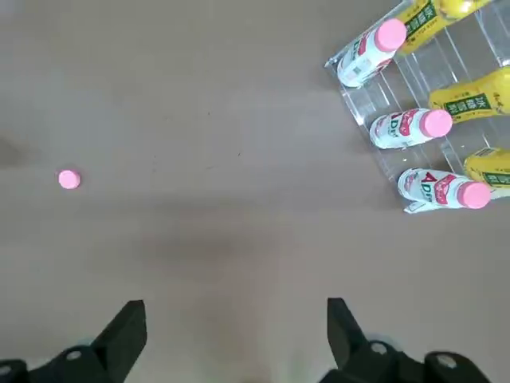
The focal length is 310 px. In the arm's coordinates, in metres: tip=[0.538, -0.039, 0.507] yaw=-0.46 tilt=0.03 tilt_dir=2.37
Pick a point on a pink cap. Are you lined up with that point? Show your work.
Pink cap: at (392, 32)
Where the gripper would land: (260, 193)
Gap right in the image ≈ 0.186 m
Gap up in the image ≈ 0.244 m
Image right, in the arm's axes = (cos(yaw), sin(yaw)) = (cos(-0.46), sin(-0.46)) = (0.896, -0.444)
Image up, in the arm's axes = (-sin(yaw), cos(yaw)) = (0.444, 0.896)
Move = gap right * image right + gap up * image up = 0.186 * (0.896, -0.444) + 0.244 * (0.444, 0.896) = (0.275, 0.136) m
New position = tip + move = (0.538, -0.039) + (0.275, 0.136) = (0.813, 0.097) m
Length of the move = sqrt(0.275^2 + 0.136^2) = 0.307 m
Lined up (within 0.02 m)? 0.307 >= 0.02, so no
